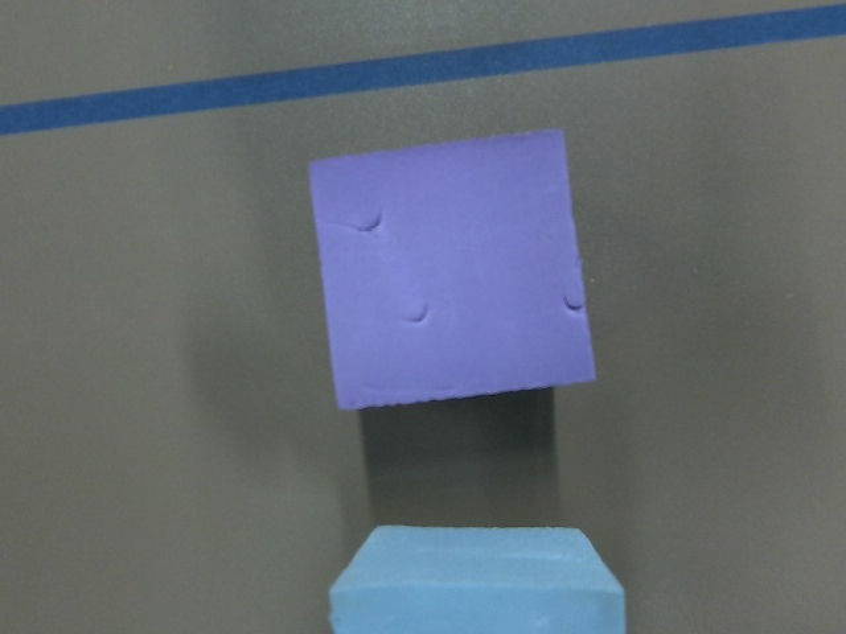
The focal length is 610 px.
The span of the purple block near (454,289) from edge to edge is 6 centimetres.
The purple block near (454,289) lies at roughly 14 centimetres from the camera.
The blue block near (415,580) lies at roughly 13 centimetres from the camera.
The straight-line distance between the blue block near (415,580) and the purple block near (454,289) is 6 centimetres.
